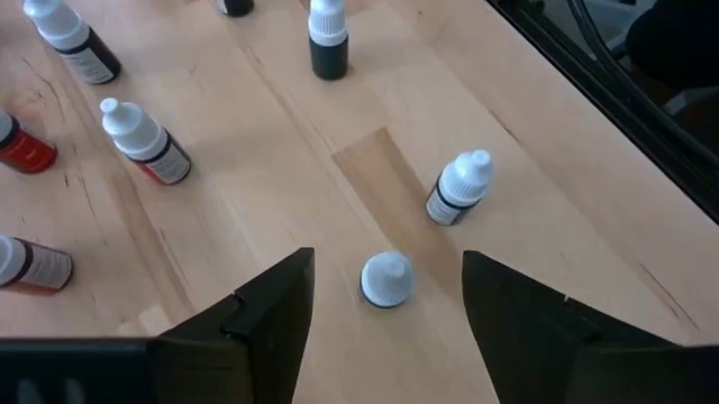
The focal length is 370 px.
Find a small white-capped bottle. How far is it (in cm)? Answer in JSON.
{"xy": [465, 178], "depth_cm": 12.7}
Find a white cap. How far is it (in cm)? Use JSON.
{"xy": [388, 274], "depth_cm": 11.0}
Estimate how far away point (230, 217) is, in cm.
16.0
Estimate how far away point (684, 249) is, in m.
0.16
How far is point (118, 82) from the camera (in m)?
0.18
